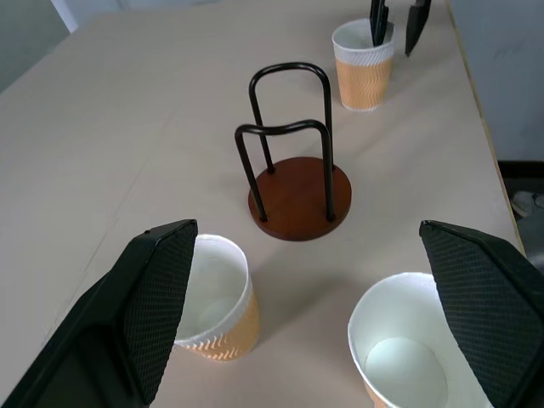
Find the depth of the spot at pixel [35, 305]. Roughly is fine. 32 centimetres
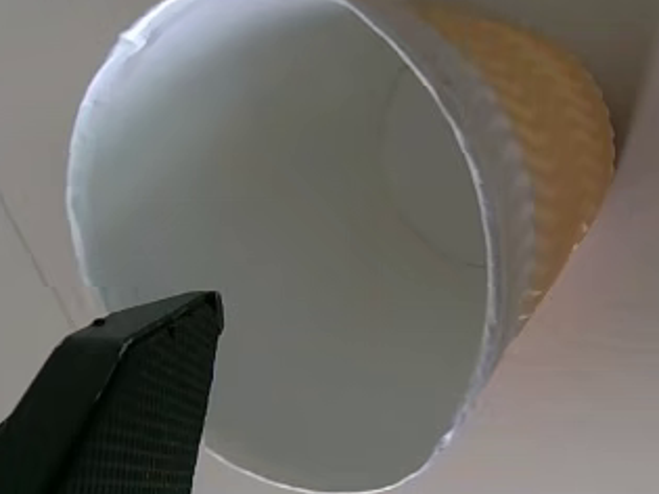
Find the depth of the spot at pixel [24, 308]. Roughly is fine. 30 centimetres
